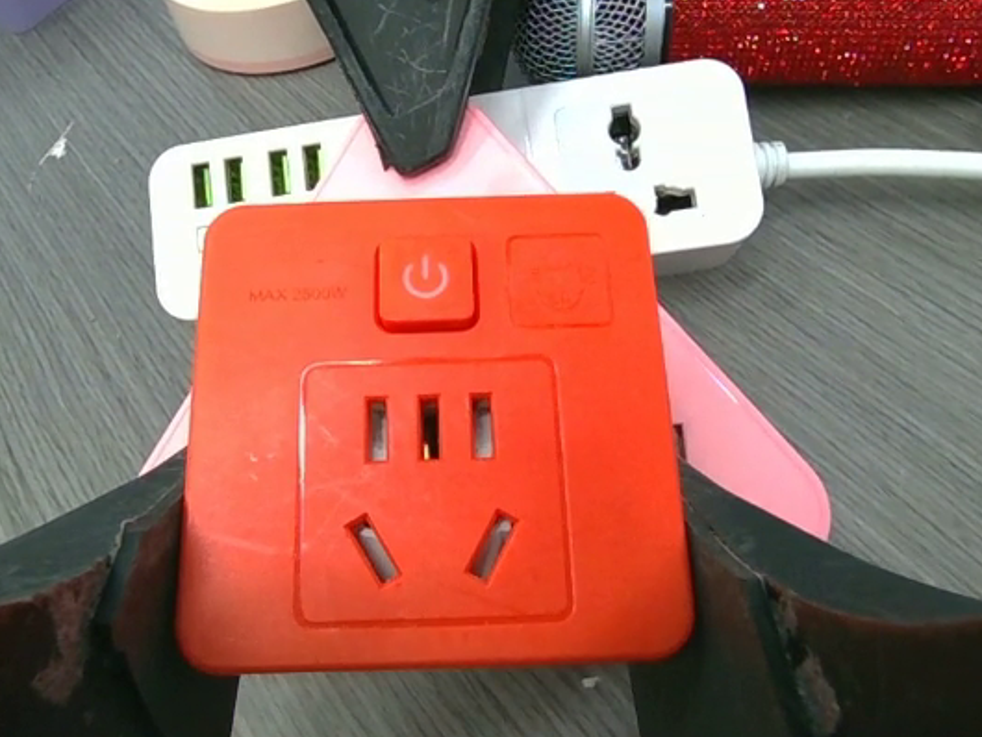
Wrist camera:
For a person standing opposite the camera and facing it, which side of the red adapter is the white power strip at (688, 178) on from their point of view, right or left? left
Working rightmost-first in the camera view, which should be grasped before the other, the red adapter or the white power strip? the white power strip
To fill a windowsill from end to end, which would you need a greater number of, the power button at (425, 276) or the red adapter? the power button
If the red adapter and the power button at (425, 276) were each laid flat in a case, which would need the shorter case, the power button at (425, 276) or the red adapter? the power button
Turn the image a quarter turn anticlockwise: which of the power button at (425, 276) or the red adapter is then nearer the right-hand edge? the red adapter
